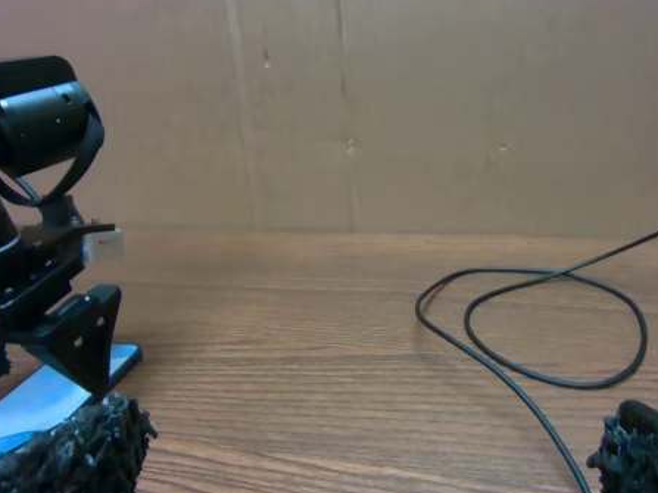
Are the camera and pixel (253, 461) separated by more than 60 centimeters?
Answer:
No.
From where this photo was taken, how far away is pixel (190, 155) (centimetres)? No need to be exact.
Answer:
Estimated at 68 centimeters.
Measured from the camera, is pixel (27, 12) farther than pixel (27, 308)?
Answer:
Yes.
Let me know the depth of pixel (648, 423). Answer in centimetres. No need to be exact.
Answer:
8 centimeters or so.
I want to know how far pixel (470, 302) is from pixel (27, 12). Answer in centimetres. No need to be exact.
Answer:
Roughly 68 centimeters in a straight line.
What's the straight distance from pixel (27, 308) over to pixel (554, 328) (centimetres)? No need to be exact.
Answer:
approx 40 centimeters
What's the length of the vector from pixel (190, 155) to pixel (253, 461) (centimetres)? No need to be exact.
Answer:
Roughly 47 centimeters in a straight line.
